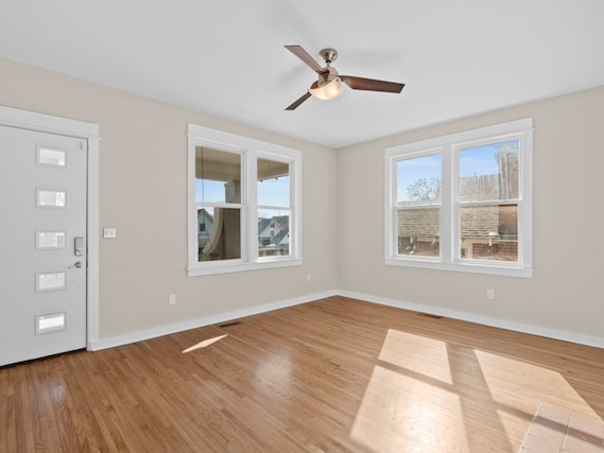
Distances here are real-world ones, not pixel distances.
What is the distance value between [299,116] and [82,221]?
2820mm

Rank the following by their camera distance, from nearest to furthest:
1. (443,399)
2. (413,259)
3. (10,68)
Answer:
(443,399) → (10,68) → (413,259)

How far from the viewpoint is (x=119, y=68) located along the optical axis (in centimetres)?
292

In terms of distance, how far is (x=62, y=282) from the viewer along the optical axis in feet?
9.87

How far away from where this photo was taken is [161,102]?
3673mm

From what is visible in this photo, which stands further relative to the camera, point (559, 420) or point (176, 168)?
point (176, 168)

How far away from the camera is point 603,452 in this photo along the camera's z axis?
1.78 metres

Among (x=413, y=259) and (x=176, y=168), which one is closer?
(x=176, y=168)

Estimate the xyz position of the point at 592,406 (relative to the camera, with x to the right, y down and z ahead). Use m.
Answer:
(2.05, 1.28, 2.23)

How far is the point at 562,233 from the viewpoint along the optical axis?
3.58m

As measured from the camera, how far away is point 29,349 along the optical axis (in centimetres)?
283

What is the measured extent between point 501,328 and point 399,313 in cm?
126

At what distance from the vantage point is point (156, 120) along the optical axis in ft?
11.9

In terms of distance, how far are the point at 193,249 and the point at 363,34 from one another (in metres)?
2.99

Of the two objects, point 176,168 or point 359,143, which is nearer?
point 176,168

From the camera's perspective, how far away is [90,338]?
3140mm

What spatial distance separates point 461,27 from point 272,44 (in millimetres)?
1457

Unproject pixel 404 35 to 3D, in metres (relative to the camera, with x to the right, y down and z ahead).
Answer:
(0.81, -1.51, 2.46)

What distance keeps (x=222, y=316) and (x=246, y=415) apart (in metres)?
2.23

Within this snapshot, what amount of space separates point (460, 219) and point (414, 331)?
1751 mm

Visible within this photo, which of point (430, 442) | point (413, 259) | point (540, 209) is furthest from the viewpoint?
point (413, 259)

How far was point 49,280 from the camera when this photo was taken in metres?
2.94

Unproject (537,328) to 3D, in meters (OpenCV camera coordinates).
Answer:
(2.79, 1.21, 3.73)
